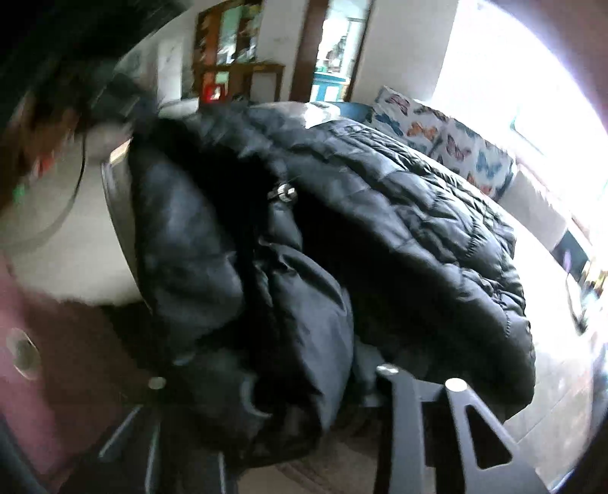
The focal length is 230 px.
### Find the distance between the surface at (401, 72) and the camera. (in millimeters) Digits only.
1389

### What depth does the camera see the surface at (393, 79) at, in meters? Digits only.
1.472

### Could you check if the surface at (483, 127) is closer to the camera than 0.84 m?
No

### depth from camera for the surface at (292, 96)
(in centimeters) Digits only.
232.4

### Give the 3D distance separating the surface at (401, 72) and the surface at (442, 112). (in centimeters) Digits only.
54.9

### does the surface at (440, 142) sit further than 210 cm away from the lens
No

